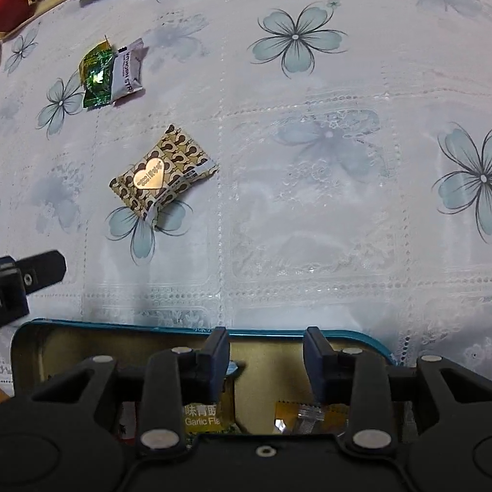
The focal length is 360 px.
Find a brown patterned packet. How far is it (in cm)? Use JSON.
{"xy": [176, 162], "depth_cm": 25.4}
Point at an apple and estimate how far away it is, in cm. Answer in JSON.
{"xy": [7, 8], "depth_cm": 33.4}
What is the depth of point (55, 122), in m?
0.320
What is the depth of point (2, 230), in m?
0.322
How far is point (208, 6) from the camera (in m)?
0.290
